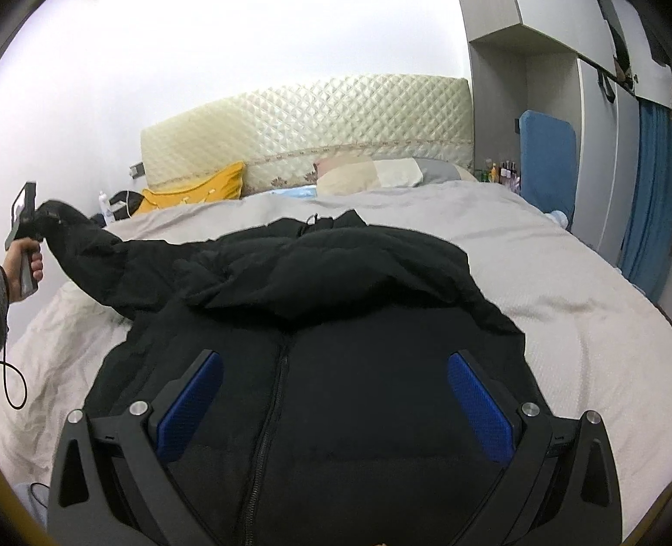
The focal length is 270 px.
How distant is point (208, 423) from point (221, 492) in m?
0.07

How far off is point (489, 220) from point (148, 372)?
78.4 cm

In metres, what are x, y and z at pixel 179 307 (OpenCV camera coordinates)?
(-0.251, 0.054, 0.372)

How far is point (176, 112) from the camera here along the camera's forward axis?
42.19 inches

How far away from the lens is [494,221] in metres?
0.60

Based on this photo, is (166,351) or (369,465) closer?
(369,465)

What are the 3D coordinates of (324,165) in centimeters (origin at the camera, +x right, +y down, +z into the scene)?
(-5.0, -47.3, 110.3)

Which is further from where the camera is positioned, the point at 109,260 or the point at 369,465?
the point at 109,260

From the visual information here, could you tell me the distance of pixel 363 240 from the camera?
1.092ft

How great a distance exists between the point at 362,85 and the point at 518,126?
0.88m

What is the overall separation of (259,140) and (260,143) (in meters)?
0.02

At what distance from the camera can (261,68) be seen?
99.1 cm

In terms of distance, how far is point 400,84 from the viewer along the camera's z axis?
97.5cm

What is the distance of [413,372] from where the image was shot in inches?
9.55

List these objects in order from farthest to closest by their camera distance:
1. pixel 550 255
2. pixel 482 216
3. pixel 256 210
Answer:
pixel 256 210 → pixel 482 216 → pixel 550 255

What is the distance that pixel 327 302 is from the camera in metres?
0.30

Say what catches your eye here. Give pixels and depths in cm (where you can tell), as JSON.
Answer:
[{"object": "quilted cream headboard", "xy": [311, 115], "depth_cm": 107.4}, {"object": "wardrobe", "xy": [597, 120]}, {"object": "sleeve", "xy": [121, 263], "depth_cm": 39.8}, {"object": "grey-white cover", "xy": [575, 302]}, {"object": "black puffer jacket", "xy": [337, 319], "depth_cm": 31.4}, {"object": "yellow pillow", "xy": [198, 193], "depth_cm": 105.0}]

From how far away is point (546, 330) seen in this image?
296 millimetres
